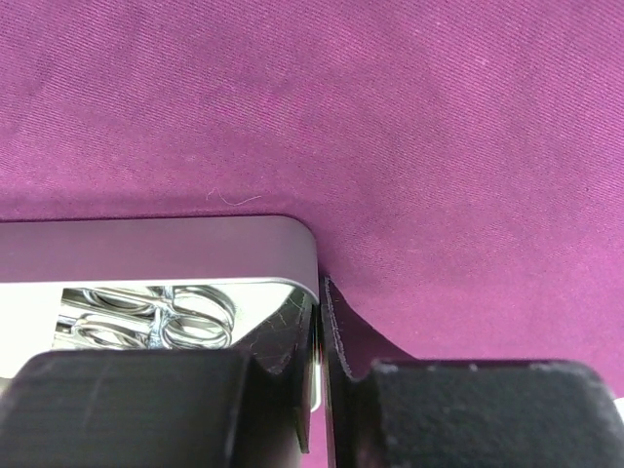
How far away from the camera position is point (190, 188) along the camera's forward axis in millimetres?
118

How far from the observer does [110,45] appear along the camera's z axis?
0.297 feet

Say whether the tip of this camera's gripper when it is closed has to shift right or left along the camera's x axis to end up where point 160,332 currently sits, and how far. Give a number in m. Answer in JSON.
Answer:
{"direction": "left", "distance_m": 0.062}

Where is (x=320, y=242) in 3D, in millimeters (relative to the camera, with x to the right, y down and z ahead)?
(0, 1, 135)

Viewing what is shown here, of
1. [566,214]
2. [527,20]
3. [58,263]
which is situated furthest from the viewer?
[566,214]

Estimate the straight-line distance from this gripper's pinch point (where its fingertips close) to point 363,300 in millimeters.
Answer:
23

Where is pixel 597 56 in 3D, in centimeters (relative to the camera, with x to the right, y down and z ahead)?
(7.1, -4.7, 9.7)

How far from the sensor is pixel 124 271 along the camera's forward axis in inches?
4.30

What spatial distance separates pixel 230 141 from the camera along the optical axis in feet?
0.36

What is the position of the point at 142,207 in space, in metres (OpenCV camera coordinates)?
(-0.056, -0.010, 0.122)

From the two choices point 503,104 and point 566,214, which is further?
point 566,214

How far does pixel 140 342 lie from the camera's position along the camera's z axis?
0.15 meters

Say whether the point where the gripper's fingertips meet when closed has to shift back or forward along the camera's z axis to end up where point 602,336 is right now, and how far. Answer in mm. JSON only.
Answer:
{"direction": "forward", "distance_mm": 35}

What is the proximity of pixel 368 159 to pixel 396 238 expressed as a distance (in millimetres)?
35

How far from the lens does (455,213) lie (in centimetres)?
13.0

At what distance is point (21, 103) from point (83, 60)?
0.02m

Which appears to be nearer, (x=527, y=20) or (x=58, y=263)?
(x=527, y=20)

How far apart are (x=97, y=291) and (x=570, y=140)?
16.3cm

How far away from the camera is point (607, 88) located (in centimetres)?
10.3

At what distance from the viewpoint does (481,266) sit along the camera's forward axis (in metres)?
0.15

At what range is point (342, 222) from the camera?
0.13 meters

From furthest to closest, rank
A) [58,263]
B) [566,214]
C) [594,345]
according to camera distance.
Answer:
[594,345] > [566,214] > [58,263]

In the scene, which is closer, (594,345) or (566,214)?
(566,214)

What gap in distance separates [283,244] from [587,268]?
0.12m

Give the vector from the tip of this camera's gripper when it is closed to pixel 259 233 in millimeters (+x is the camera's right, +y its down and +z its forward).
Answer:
(-17, -20, -31)

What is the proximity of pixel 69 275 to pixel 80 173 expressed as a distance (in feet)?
0.10

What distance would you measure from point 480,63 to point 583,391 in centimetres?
8.9
